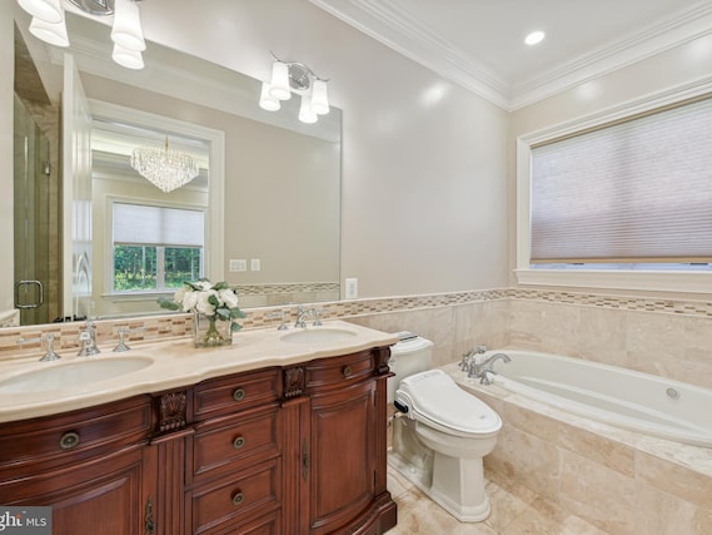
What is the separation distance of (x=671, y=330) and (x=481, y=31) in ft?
7.69

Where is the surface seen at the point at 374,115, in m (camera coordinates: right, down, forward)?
(0.12, -0.96, 2.09)

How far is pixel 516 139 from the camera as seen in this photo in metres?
2.92

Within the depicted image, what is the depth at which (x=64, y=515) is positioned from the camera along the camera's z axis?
0.85 meters

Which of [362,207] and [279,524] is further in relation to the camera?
[362,207]

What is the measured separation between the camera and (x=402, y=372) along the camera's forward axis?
1.95 metres

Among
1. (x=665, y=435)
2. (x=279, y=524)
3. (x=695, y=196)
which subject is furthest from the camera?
(x=695, y=196)

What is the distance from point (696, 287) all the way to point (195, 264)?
2918 mm

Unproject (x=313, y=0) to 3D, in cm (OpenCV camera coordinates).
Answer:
(-23, -146, 182)

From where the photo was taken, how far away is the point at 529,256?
288 cm

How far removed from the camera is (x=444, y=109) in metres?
2.47

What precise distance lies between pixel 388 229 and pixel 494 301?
1317 millimetres

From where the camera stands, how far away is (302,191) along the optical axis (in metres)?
1.86

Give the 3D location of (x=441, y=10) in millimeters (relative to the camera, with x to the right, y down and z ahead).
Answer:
(530, -1586, 2028)

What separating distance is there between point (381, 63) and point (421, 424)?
217 centimetres

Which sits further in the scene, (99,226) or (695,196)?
(695,196)

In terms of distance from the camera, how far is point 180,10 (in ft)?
4.87

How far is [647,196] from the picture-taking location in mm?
2231

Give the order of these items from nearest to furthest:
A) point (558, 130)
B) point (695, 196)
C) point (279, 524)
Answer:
point (279, 524)
point (695, 196)
point (558, 130)

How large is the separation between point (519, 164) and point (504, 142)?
0.25m

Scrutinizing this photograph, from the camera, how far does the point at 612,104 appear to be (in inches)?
91.7

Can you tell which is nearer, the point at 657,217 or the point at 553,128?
the point at 657,217

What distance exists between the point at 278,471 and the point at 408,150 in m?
1.97
